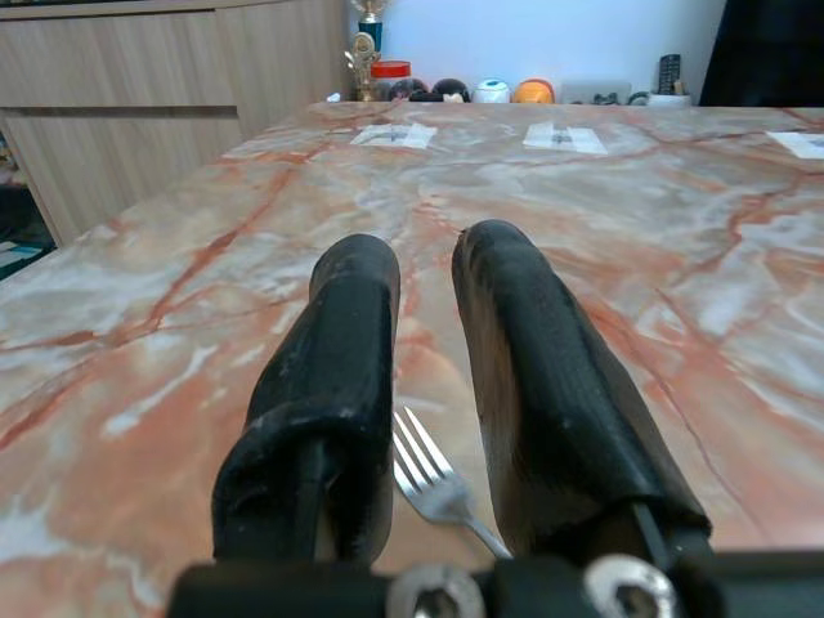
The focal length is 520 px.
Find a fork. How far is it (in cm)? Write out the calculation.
Pixel: (419, 464)
Endpoints: (415, 509), (460, 477)
Size in pixels = sqrt((460 - 415)^2 + (509 - 477)^2) = 55 px
True size: about 2.4 cm
Depth = focal length * true size / size in pixels = 520 * 2.4 / 55 = 22.7 cm
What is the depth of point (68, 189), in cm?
108.9
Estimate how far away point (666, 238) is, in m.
0.40
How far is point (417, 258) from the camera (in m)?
0.40
